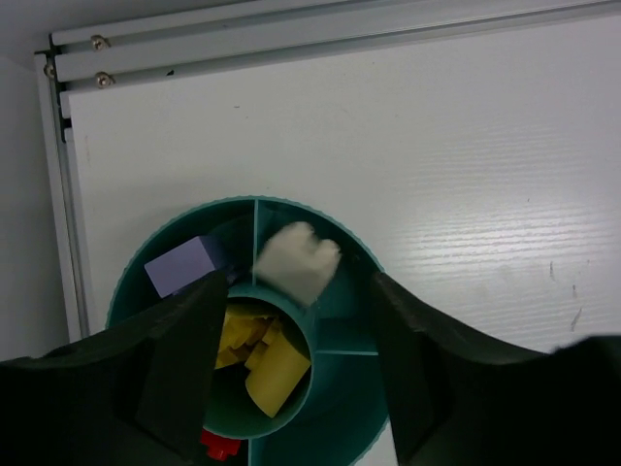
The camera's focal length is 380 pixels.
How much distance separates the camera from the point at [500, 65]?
27.3 centimeters.
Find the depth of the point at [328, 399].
25.0 centimeters.
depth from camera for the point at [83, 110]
28.3 centimeters.
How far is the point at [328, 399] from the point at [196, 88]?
23.9 centimeters.
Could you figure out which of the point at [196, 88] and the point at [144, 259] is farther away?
The point at [196, 88].
